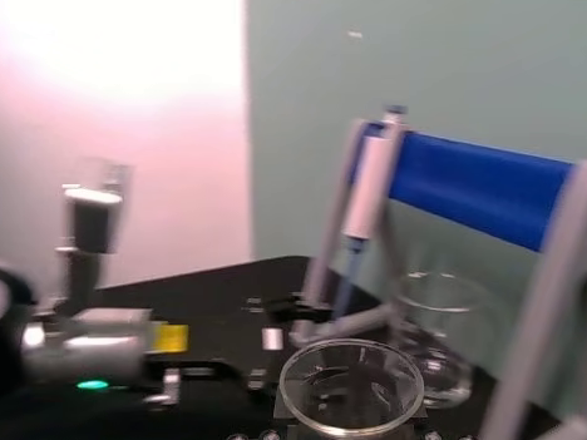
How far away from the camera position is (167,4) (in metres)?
0.96

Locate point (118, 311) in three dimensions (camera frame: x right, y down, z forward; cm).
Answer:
(-12.9, 6.8, 37.1)

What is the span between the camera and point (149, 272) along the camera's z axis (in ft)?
3.63

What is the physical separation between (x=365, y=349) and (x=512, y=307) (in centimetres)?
41.0

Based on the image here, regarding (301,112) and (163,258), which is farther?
(163,258)

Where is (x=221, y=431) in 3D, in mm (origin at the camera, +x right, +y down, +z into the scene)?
(-68, 201, 462)

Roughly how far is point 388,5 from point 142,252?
2.362ft

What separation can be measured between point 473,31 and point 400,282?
0.906 ft

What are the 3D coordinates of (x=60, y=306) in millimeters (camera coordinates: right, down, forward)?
(-149, 56, 324)

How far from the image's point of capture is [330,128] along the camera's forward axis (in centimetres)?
80.0

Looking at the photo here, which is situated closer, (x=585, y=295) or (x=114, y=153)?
(x=585, y=295)

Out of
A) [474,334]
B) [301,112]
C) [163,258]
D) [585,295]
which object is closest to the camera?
[585,295]

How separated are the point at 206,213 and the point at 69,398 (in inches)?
25.16

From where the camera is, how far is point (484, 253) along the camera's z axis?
0.55 meters

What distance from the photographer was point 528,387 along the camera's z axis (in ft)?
1.15

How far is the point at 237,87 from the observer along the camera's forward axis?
106.7cm

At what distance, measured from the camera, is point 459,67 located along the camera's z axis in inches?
21.37

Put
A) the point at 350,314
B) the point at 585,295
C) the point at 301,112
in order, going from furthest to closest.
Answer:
1. the point at 301,112
2. the point at 350,314
3. the point at 585,295

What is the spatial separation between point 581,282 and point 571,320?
4.20 inches

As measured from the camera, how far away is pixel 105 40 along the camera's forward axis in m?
0.94

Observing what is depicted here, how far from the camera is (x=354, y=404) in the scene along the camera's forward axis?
0.17 meters

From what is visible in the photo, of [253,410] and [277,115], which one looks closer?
[253,410]

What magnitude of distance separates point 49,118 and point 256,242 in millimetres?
486
